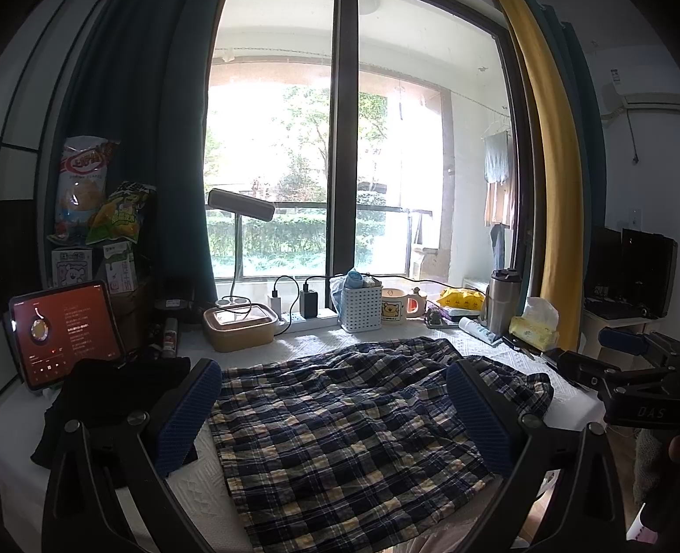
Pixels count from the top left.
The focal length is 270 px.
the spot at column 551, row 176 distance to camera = 672 mm
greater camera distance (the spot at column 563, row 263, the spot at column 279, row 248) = the spot at column 279, row 248
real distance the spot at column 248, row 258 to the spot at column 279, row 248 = 271 mm
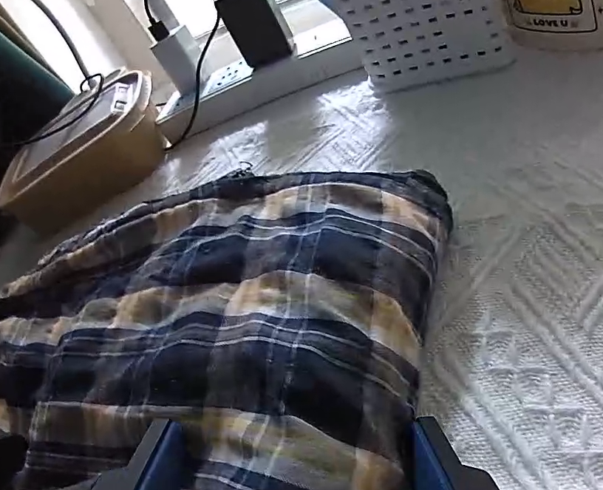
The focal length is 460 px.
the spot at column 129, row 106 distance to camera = 336 mm
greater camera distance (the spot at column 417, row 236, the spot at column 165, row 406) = the spot at column 417, row 236
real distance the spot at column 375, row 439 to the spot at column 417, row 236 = 68 mm
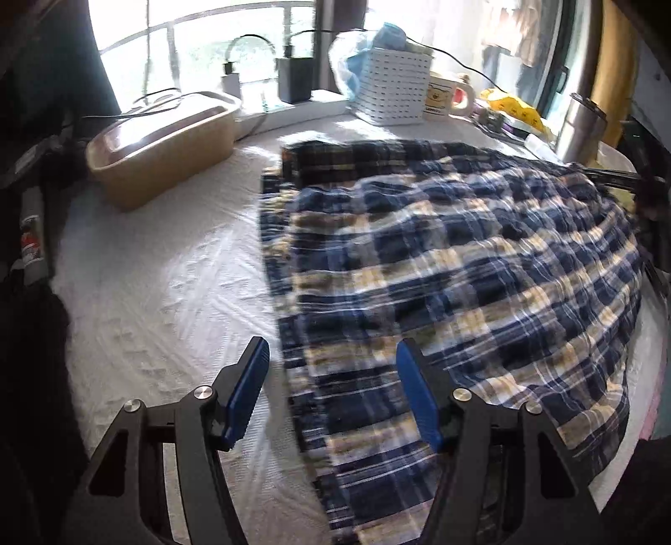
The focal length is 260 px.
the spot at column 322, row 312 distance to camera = 129 mm
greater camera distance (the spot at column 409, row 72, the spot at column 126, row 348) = the spot at column 409, row 72
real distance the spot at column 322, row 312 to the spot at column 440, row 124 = 379 mm
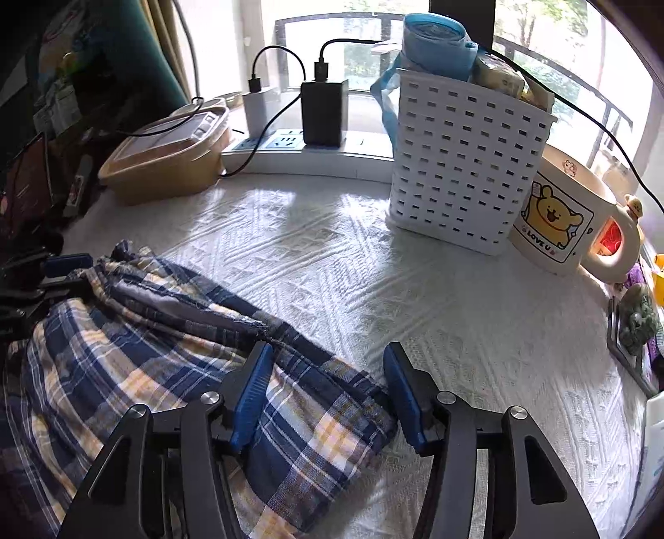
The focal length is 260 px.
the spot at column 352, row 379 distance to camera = 104 mm
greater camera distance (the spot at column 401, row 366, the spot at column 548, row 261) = the spot at column 548, row 261
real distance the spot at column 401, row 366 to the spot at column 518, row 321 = 98 mm
